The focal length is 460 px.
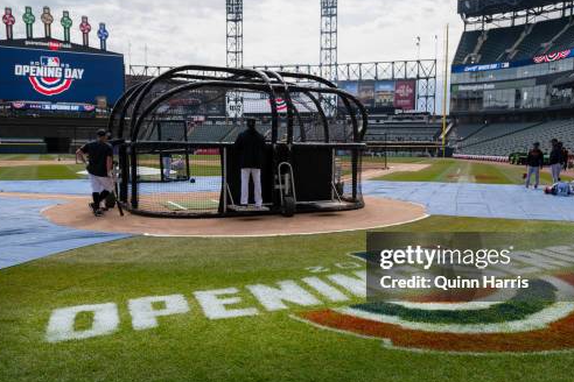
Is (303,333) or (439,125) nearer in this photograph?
(303,333)

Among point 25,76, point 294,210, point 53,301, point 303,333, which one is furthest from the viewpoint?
point 25,76

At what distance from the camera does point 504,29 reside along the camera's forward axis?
72958 mm

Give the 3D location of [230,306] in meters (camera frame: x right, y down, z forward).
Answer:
(-0.59, 1.22, 4.82)

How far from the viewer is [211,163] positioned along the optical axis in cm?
3620

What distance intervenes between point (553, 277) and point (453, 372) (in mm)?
3219

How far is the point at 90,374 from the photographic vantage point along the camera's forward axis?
11.2 feet

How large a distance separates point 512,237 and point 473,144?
61.4 meters

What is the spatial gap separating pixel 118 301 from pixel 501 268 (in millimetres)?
5014

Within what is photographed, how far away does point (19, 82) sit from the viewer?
61.1 metres

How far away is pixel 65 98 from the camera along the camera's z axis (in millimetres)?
63681

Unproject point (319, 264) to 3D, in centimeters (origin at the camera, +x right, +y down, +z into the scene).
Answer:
(46, 106, 650)

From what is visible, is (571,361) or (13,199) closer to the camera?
(571,361)

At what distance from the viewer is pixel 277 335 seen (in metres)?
4.08

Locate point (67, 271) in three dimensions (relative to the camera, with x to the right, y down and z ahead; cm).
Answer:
(-293, 108, 620)

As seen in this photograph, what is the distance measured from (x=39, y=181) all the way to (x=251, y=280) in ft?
59.8

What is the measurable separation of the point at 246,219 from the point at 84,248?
397 centimetres

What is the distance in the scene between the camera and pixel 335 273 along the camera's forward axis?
19.9 ft

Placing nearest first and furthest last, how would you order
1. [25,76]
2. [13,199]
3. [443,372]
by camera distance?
[443,372] < [13,199] < [25,76]

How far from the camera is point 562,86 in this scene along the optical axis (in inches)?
2257

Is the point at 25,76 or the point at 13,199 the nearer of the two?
the point at 13,199

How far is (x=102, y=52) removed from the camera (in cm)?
6539

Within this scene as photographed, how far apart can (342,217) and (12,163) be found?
31.8 metres
